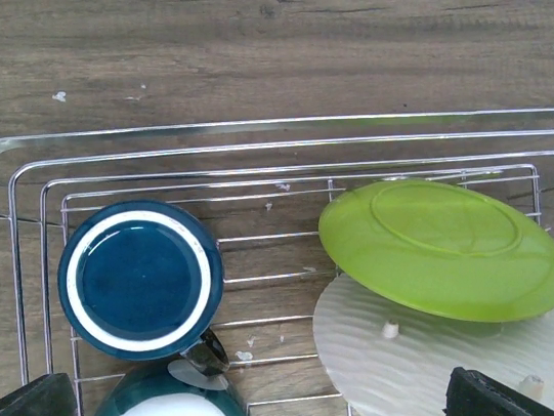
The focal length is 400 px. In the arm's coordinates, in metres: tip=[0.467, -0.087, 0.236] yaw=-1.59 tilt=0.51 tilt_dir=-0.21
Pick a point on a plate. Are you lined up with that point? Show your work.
Plate: at (439, 248)
Spot straight below the gripper: (230, 311)
Offset right in the picture ≈ 0.116 m
Offset up in the picture ≈ 0.042 m
Picture right, in the arm's axes = (cos(yaw), sin(yaw)) = (cos(-1.59), sin(-1.59)) = (-0.019, -1.000)
Picture up, in the arm's axes = (-sin(yaw), cos(yaw)) = (1.000, -0.019)
Move = offset right × picture right + offset up × picture up = 0.116 × (-0.019, -1.000) + 0.042 × (1.000, -0.019) = (0.040, -0.117) m
Goal = tip + move = (0.467, -0.087) + (0.040, -0.117) = (0.507, -0.204) m
Length of the move = √(0.040² + (-0.117)²) = 0.124 m
Lined up (within 0.02 m)? 0.124 ≥ 0.02, so no
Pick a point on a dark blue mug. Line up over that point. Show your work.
Dark blue mug: at (141, 272)
Spot straight below the gripper: (230, 311)
Offset right in the picture ≈ -0.048 m
Offset up in the picture ≈ 0.031 m
Picture right, in the arm's axes = (cos(yaw), sin(yaw)) = (cos(-1.59), sin(-1.59)) = (-0.019, -1.000)
Picture up, in the arm's axes = (-sin(yaw), cos(yaw)) = (1.000, -0.019)
Move = offset right × picture right + offset up × picture up = -0.048 × (-0.019, -1.000) + 0.031 × (1.000, -0.019) = (0.032, 0.047) m
Goal = tip + move = (0.467, -0.087) + (0.032, 0.047) = (0.499, -0.040) m
Length of the move = √(0.032² + 0.047²) = 0.057 m
Already lined up (within 0.02 m)? 0.057 ≥ 0.02, so no
